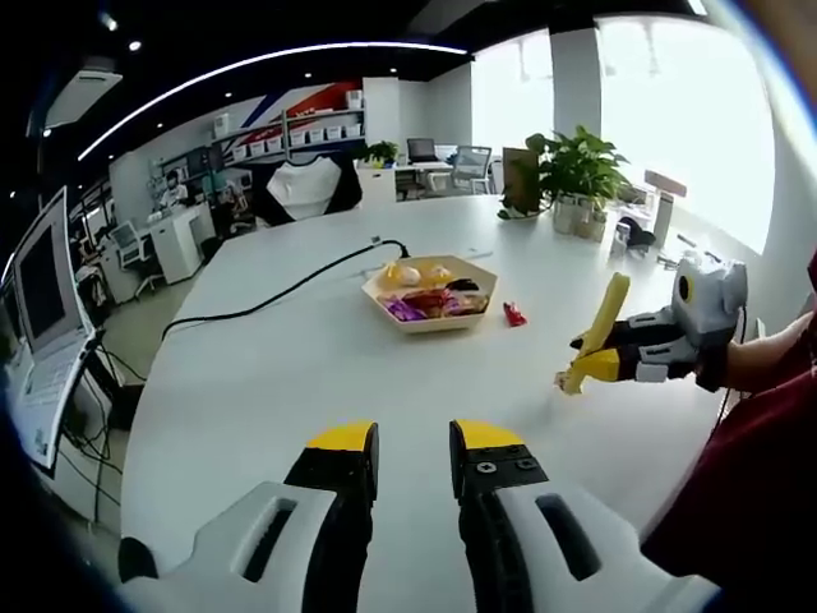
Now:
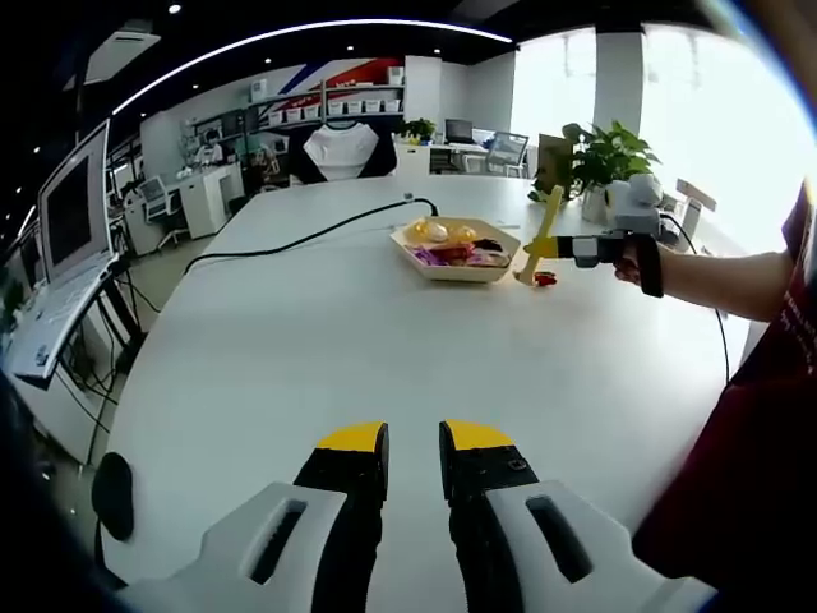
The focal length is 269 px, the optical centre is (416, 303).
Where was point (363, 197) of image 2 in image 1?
[331, 236]
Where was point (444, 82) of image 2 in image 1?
[403, 101]
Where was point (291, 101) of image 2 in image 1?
[254, 134]
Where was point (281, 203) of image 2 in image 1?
[250, 251]
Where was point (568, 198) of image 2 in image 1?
[539, 211]
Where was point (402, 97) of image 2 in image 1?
[363, 121]
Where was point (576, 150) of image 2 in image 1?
[542, 160]
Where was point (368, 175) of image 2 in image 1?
[334, 210]
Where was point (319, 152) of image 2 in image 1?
[283, 191]
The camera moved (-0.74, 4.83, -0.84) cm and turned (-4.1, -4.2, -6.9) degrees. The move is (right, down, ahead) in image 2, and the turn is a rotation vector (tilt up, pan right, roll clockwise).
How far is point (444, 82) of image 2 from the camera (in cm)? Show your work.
In image 1: (403, 101)
Lens distortion: too large to triangulate
Depth by eye ≈ 368.1 cm
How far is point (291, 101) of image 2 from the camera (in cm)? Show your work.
In image 1: (254, 134)
Lens distortion: too large to triangulate
Depth by eye ≈ 338.7 cm
